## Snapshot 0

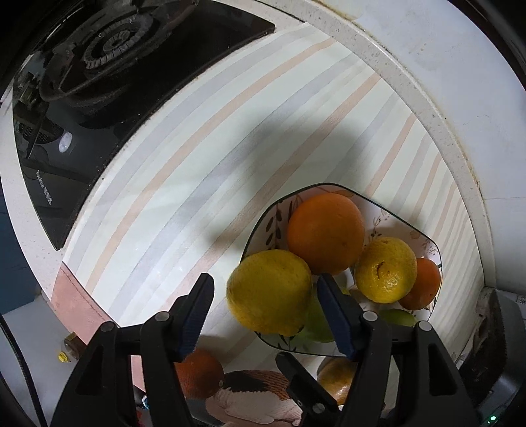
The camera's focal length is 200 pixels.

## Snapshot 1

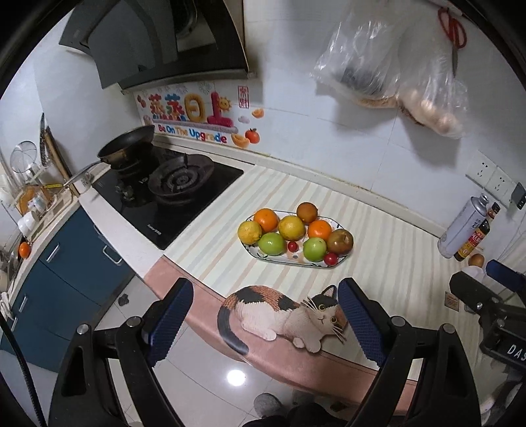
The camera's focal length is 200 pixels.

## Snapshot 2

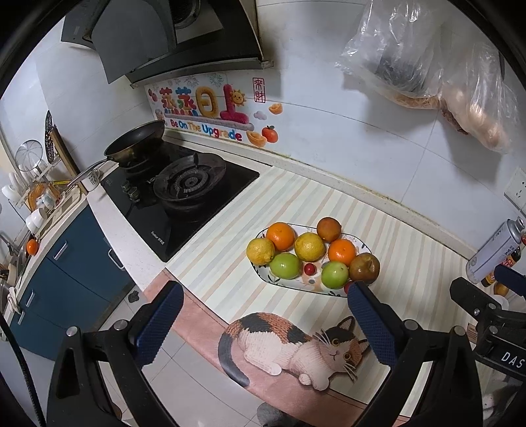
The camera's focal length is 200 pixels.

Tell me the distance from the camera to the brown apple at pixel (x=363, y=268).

34.4cm.

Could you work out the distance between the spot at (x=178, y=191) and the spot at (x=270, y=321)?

46.2cm.

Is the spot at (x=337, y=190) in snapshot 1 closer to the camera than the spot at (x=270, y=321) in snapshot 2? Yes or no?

No.

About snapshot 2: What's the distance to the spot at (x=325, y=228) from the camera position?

41.5cm.

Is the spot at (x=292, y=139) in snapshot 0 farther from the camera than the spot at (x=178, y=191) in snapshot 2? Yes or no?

No.

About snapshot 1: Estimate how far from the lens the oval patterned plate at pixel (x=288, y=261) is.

46.5cm.

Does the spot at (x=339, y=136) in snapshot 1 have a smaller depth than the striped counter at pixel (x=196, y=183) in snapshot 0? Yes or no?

No.

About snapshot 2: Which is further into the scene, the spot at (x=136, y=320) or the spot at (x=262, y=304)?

The spot at (x=262, y=304).

